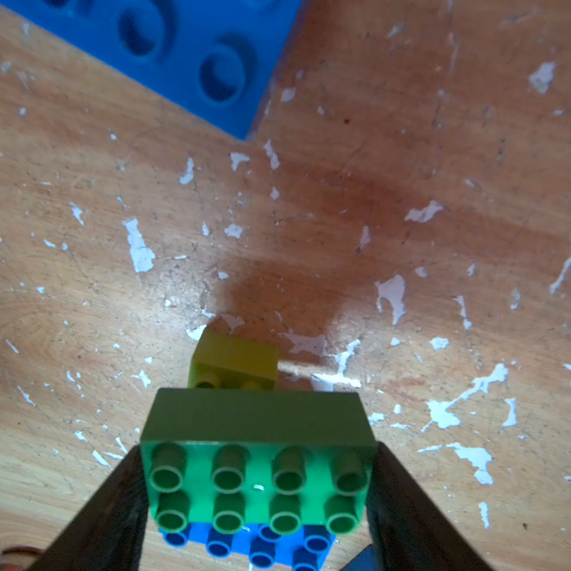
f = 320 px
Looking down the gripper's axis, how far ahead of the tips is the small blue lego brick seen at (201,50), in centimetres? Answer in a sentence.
Ignoring sideways offset, the small blue lego brick seen at (201,50) is ahead of the fingertips along the gripper's axis by 1.0 cm.
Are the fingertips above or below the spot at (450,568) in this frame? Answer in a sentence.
In the frame, the fingertips are above the spot at (450,568).
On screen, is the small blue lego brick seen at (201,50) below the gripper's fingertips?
No.
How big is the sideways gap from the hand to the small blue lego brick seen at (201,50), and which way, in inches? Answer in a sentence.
Compared with the fingertips, the small blue lego brick seen at (201,50) sits off to the side by 0.5 in to the left.
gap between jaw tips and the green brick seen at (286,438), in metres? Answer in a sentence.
Measured from the fingertips, the green brick seen at (286,438) is 0.021 m away.
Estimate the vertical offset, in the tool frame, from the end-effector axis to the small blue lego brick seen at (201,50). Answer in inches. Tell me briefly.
Go 3.8 in up.
